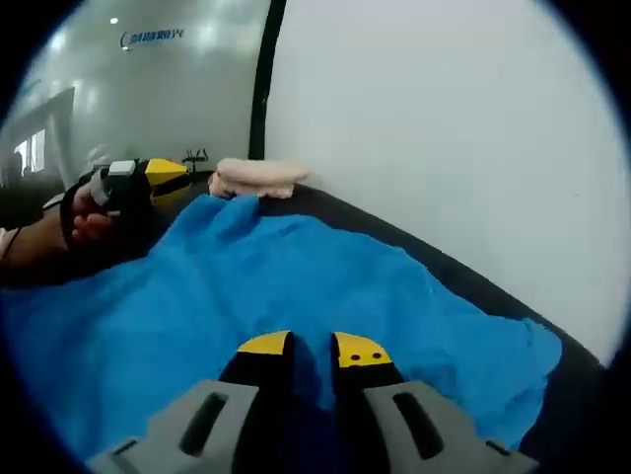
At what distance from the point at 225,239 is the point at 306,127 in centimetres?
39.7

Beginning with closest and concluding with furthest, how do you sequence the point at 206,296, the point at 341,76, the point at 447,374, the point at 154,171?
the point at 447,374 → the point at 206,296 → the point at 154,171 → the point at 341,76

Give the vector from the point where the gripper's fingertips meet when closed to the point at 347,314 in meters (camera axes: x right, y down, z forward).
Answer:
(0.013, 0.001, 0.014)

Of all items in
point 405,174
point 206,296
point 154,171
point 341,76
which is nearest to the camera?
point 206,296

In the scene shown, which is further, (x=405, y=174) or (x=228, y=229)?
(x=405, y=174)

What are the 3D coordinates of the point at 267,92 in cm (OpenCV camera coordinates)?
(-16.2, -50.0, 58.0)

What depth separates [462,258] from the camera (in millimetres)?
241

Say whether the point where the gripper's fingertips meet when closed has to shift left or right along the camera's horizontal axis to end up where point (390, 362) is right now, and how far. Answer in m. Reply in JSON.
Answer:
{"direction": "right", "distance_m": 0.022}

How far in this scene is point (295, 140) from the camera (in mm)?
522

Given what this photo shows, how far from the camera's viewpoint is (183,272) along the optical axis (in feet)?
0.465

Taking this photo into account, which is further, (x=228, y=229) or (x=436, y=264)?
(x=436, y=264)

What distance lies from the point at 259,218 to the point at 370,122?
0.255 m

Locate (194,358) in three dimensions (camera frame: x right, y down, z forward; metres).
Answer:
(-0.067, 0.068, 0.086)

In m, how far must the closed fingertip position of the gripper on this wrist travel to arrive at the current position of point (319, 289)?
0.036

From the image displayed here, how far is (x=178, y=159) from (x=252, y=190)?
452 mm

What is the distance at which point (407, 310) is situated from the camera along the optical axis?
14.8 centimetres

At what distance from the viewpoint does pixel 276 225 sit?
0.248m

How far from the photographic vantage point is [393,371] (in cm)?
6.7

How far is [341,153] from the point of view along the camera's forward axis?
40.0 centimetres

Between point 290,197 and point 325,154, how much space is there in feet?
0.444

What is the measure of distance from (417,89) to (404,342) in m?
0.332

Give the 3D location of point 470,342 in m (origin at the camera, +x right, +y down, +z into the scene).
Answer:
(0.123, 0.083, 0.113)

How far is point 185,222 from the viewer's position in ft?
0.579

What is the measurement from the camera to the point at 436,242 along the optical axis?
0.276 m

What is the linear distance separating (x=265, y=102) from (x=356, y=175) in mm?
481

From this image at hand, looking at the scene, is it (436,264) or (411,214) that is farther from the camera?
(411,214)

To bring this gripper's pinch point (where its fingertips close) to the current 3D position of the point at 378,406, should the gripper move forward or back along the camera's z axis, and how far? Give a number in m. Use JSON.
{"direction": "back", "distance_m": 0.080}
